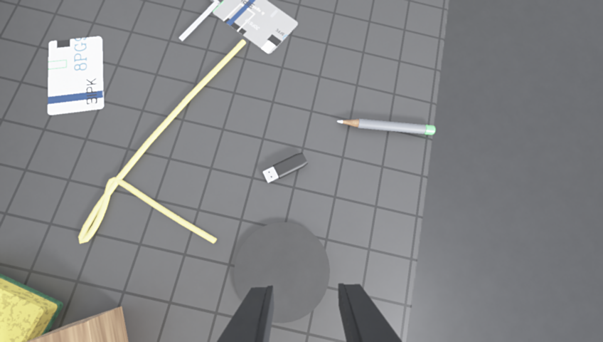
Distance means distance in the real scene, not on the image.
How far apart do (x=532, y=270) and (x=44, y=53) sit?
1.353 meters

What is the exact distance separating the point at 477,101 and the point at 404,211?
1054mm

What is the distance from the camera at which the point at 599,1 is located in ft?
4.148

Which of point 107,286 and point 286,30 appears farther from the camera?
point 286,30

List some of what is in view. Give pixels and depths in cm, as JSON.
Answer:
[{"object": "hex key", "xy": [199, 20], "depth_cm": 32.5}, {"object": "coaster", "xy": [284, 268], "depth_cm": 27.1}, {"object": "pen", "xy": [390, 126], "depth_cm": 30.5}, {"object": "card", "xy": [257, 21], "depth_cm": 33.3}, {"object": "plug", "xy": [285, 167], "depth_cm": 28.9}]

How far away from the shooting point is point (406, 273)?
28.1 centimetres

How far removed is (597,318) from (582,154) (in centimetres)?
57.9

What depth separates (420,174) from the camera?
12.00 inches

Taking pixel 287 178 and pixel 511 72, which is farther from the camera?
pixel 511 72

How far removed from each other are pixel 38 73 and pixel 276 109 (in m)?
0.254

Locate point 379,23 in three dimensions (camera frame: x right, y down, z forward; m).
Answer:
(0.093, -0.176, 0.343)

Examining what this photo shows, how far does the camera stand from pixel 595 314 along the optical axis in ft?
3.167

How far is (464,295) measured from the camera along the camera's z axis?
37.52 inches

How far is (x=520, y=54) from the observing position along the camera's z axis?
117.7 centimetres

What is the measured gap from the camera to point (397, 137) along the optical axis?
312 millimetres

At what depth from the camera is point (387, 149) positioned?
0.309 m

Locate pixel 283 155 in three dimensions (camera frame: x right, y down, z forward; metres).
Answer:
(-0.019, -0.016, 0.300)

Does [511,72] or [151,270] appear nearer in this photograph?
[151,270]
